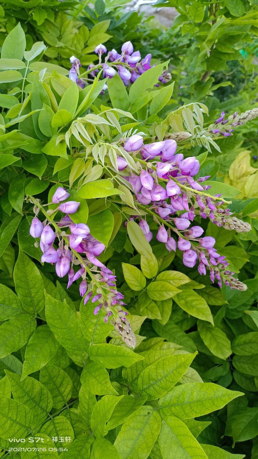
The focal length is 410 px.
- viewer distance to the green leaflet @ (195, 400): 0.297 metres
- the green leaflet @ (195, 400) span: 0.061 metres
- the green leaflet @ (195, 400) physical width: 0.024 metres
